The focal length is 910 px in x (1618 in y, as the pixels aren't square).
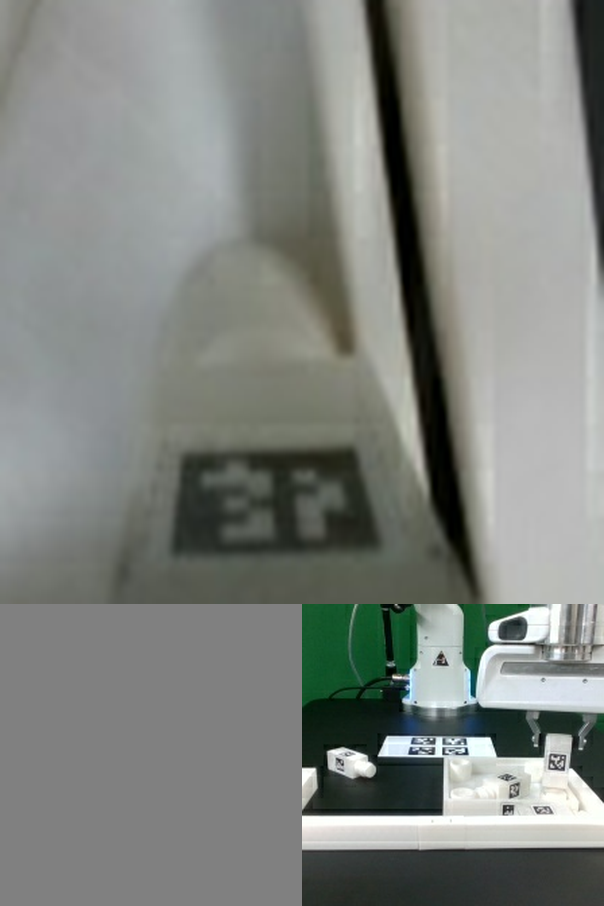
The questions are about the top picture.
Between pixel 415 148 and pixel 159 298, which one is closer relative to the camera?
pixel 415 148

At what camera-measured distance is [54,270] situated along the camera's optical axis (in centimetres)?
15.4

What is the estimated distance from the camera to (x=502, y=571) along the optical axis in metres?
0.141

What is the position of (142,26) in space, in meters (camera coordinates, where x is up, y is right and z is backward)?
(0.025, -0.026, -0.149)

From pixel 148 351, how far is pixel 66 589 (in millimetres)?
30

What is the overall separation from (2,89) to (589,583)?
0.330ft

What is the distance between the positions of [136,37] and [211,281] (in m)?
0.026

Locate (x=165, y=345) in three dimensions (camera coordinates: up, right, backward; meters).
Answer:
(-0.004, -0.024, -0.157)

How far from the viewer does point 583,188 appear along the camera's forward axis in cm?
13.1

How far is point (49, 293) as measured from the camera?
0.155 m

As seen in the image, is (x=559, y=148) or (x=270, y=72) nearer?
(x=559, y=148)

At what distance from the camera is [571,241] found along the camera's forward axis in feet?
0.433

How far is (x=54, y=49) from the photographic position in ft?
0.486

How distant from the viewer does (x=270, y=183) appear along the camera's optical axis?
0.510ft

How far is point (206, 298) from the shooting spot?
0.153m

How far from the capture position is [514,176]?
13.0cm

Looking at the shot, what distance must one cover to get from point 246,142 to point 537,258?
0.159 ft

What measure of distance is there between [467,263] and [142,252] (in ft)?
0.183

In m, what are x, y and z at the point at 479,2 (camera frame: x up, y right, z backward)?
(0.022, 0.023, -0.125)

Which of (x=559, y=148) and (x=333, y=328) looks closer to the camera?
(x=559, y=148)

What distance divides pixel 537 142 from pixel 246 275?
4.8 centimetres
